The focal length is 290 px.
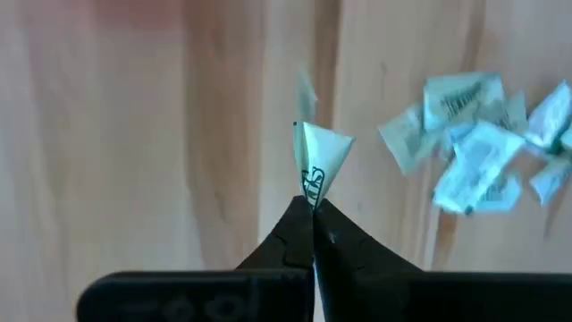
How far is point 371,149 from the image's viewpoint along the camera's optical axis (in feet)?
0.617

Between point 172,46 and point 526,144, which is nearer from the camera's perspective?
point 172,46

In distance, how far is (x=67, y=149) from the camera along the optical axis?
0.152 metres

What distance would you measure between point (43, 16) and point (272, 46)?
11.2 cm

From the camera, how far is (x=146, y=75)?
0.153 m

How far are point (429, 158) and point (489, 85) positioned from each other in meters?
0.059

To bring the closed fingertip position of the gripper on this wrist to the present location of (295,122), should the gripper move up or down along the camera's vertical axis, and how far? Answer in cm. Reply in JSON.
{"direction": "up", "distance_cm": 4.4}

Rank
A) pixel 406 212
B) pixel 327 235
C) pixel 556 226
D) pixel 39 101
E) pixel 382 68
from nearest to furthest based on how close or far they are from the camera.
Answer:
1. pixel 327 235
2. pixel 39 101
3. pixel 382 68
4. pixel 406 212
5. pixel 556 226

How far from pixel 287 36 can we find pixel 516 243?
23.8 centimetres

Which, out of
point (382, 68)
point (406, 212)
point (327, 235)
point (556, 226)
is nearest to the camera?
point (327, 235)

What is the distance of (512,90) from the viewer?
0.662 feet

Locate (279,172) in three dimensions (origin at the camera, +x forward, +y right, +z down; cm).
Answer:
(17.8, -0.6, 0.5)

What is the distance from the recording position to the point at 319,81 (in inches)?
6.80

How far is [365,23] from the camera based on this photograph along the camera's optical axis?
17.1 cm

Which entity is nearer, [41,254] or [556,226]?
[41,254]

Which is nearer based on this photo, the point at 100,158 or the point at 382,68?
the point at 100,158

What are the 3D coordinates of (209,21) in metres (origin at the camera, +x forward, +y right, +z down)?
(0.154, -0.042, -0.076)

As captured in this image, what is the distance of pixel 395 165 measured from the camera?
194 millimetres

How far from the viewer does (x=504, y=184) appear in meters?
0.212

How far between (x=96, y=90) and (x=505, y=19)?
10.00 inches

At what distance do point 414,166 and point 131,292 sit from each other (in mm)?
190

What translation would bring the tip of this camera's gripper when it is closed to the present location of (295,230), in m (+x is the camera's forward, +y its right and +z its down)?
(-0.031, -0.008, -0.001)

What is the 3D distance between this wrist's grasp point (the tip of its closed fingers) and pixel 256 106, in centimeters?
8.3

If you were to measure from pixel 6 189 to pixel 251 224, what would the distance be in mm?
130

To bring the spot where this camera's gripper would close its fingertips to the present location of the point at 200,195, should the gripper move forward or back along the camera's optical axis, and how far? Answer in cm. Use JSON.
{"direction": "forward", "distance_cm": 6.2}

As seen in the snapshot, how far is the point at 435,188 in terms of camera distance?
20.3 centimetres

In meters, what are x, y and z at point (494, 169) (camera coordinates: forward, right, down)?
(0.195, 0.140, 0.004)
